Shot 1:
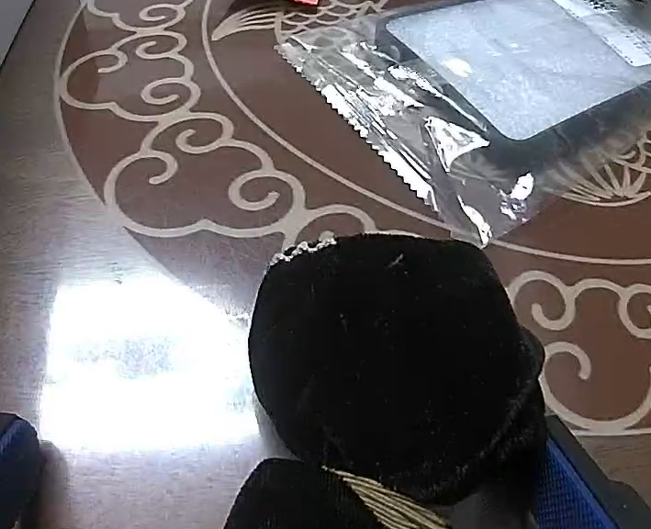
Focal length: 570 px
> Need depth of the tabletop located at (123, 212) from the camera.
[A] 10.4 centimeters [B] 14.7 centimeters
[B] 14.7 centimeters
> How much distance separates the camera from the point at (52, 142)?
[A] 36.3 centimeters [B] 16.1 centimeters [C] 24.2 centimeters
[B] 16.1 centimeters
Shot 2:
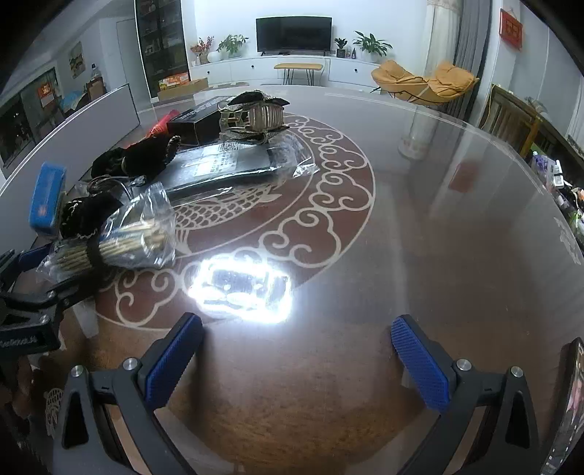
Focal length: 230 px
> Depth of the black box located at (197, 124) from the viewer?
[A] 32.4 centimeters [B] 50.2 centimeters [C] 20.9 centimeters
[C] 20.9 centimeters
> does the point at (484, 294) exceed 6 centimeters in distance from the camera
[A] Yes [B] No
[A] Yes
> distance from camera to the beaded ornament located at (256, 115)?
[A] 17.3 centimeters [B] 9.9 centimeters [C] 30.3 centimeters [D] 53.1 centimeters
[A] 17.3 centimeters
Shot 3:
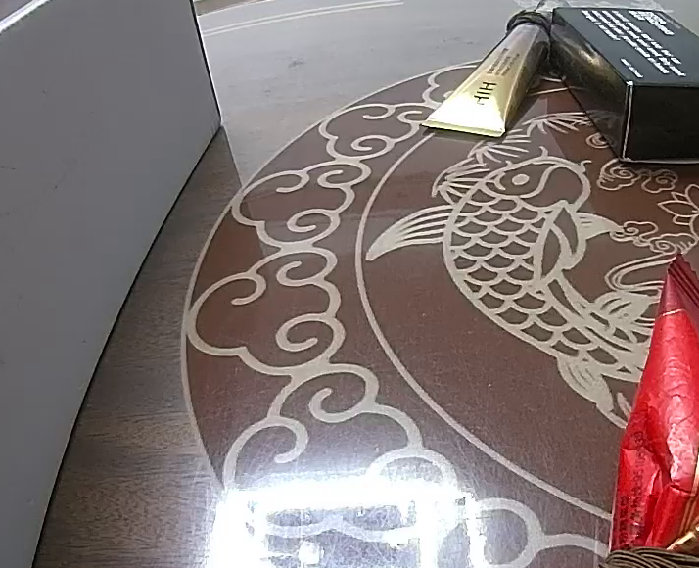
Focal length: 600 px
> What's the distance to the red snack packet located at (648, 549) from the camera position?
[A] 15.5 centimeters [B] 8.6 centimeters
[B] 8.6 centimeters
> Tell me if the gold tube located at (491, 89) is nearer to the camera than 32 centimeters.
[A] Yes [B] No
[A] Yes
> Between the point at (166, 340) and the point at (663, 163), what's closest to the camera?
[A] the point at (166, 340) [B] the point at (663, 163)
[A] the point at (166, 340)
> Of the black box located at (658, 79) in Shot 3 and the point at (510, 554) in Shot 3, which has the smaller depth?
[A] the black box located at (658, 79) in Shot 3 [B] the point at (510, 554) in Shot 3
[B] the point at (510, 554) in Shot 3
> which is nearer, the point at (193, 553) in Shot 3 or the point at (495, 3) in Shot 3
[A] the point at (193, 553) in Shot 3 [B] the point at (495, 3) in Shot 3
[A] the point at (193, 553) in Shot 3
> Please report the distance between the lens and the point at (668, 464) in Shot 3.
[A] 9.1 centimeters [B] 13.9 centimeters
[A] 9.1 centimeters
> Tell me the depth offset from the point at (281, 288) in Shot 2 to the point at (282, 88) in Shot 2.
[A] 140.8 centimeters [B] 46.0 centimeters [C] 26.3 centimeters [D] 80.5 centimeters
[C] 26.3 centimeters
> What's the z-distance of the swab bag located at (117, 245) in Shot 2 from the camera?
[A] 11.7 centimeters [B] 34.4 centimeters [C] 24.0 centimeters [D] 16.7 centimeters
[A] 11.7 centimeters
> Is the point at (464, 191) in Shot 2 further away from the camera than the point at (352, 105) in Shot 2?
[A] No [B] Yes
[A] No
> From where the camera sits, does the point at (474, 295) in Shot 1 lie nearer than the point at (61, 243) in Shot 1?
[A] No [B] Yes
[B] Yes
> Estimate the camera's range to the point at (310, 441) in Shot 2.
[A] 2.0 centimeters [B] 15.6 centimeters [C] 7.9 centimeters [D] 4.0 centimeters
[C] 7.9 centimeters
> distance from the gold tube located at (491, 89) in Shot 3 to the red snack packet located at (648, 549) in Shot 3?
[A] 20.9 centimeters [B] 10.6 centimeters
[A] 20.9 centimeters
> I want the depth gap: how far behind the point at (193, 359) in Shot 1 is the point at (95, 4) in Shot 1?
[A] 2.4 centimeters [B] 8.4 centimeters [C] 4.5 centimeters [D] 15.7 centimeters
[B] 8.4 centimeters
